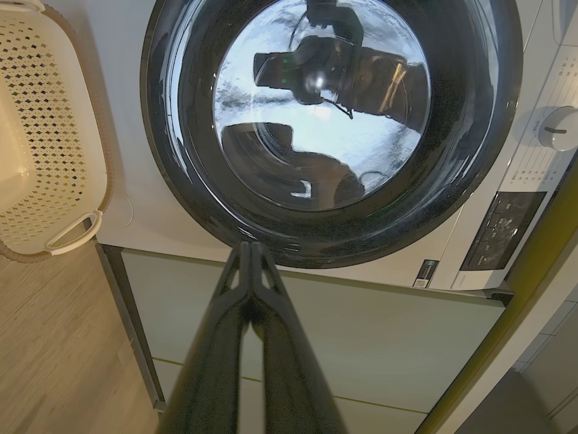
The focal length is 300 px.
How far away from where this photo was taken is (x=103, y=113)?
0.452m

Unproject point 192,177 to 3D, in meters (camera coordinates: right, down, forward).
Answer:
(-0.148, -0.061, 0.446)

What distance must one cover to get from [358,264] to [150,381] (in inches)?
32.55

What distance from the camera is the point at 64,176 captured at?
452 mm

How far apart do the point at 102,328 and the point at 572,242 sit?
94.0 cm

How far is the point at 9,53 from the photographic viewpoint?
0.350m

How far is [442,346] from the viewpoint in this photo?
61.2 centimetres

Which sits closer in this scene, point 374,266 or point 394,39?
point 394,39

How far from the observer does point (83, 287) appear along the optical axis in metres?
0.617

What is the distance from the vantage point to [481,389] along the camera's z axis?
0.614 m

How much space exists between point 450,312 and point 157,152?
0.570 m

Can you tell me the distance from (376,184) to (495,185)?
0.159 m

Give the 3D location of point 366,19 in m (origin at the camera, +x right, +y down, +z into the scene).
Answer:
(0.096, -0.244, 0.369)

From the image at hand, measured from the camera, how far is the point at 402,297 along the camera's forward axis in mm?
563

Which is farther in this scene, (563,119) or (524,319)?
(524,319)

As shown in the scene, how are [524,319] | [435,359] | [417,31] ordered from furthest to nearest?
1. [435,359]
2. [524,319]
3. [417,31]

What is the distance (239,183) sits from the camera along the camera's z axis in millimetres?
463

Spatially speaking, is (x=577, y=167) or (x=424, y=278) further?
(x=424, y=278)

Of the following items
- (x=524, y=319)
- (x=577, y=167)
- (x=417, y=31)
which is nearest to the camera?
(x=417, y=31)

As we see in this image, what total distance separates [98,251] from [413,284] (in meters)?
0.669

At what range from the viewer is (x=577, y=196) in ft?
1.429

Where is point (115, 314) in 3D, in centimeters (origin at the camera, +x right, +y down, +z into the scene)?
(-46.8, 26.7, 75.5)

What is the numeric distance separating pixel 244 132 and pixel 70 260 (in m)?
0.458
